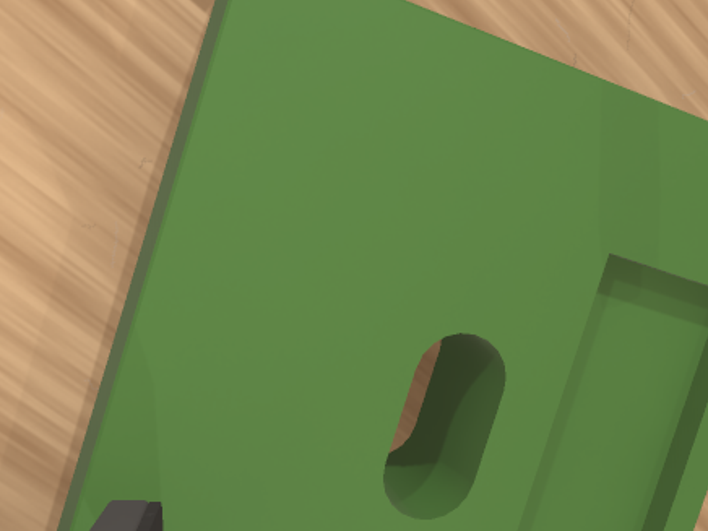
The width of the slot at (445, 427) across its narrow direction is 16 millimeters.
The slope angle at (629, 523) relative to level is 0 deg.
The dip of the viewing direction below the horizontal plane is 74 deg.
